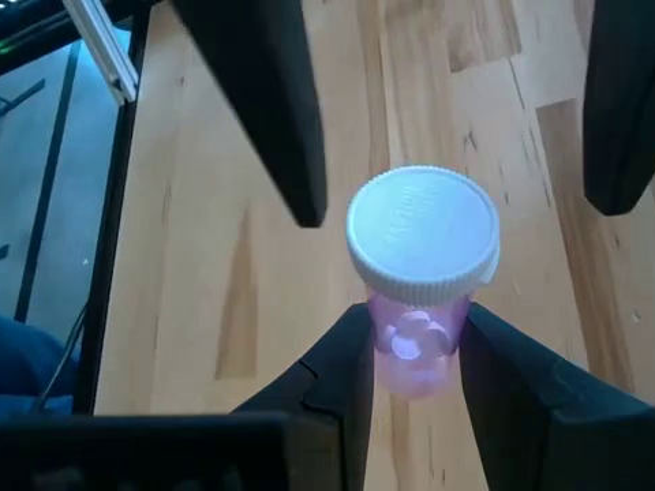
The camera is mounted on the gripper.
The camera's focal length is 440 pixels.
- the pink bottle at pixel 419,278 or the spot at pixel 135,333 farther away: The spot at pixel 135,333
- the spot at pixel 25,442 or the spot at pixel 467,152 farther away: The spot at pixel 467,152
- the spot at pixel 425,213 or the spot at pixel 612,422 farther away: The spot at pixel 425,213
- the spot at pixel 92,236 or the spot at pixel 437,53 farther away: The spot at pixel 92,236
